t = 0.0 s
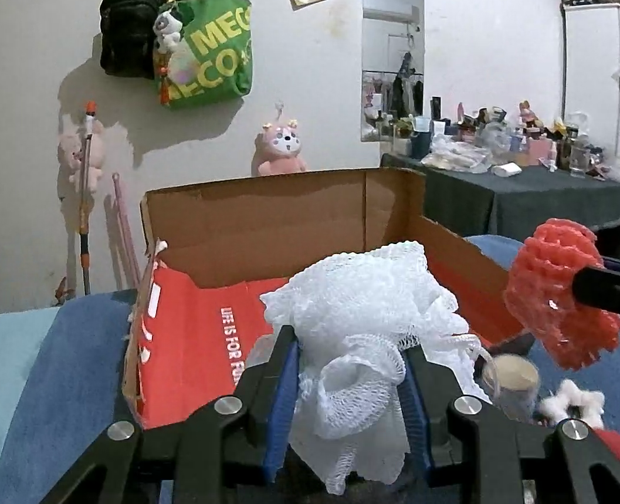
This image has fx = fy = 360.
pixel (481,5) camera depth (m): 1.291
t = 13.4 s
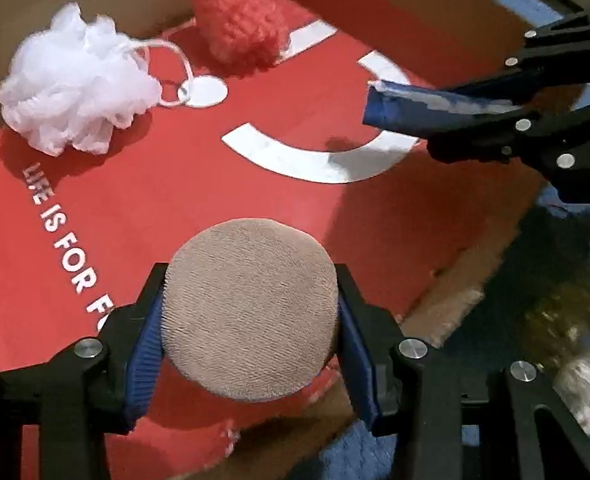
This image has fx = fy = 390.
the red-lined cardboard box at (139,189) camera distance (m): 0.189
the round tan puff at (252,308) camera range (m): 0.100
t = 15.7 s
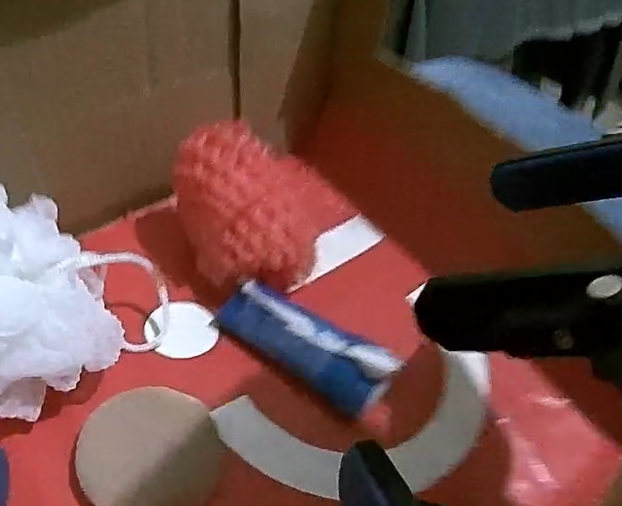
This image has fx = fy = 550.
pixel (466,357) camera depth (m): 0.247
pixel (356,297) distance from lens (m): 0.264
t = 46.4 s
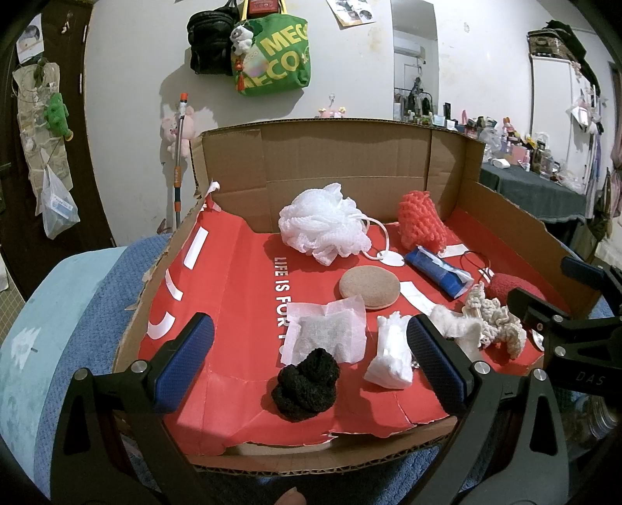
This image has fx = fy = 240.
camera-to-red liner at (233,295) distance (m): 0.191
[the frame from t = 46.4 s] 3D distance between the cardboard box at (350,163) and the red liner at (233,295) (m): 0.194
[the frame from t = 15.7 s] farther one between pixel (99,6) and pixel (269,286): pixel (269,286)
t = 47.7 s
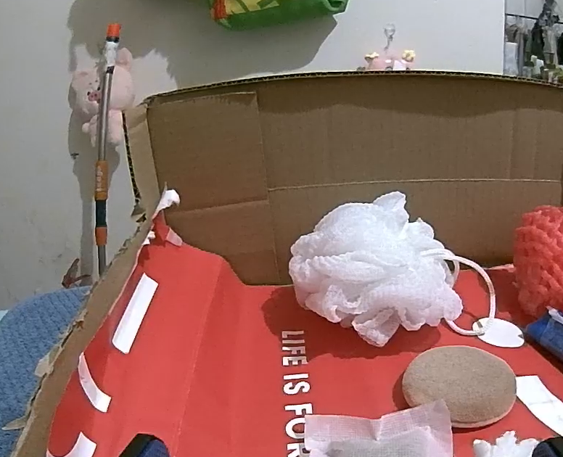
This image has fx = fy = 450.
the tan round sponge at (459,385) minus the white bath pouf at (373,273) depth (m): -0.031
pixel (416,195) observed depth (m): 0.281
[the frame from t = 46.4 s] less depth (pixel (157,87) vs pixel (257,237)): pixel (257,237)
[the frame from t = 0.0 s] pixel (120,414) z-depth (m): 0.257
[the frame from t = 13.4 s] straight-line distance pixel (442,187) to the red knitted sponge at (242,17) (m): 0.156
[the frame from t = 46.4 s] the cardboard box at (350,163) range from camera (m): 0.268
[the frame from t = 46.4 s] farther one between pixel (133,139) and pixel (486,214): pixel (133,139)
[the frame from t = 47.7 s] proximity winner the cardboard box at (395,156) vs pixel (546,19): cardboard box at (395,156)
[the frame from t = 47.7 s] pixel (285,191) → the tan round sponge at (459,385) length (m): 0.157
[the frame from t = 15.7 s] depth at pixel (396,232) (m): 0.295
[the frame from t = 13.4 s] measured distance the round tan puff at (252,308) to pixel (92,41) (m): 0.171
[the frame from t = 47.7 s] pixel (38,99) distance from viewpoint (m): 1.129
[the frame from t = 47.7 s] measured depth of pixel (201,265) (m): 0.276
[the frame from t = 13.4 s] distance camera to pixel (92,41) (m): 0.167
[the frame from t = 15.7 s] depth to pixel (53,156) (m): 0.222
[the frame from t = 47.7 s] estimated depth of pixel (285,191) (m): 0.281
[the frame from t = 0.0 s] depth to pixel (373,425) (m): 0.108
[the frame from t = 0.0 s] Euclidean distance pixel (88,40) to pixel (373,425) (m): 1.442
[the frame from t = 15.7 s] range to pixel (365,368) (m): 0.214
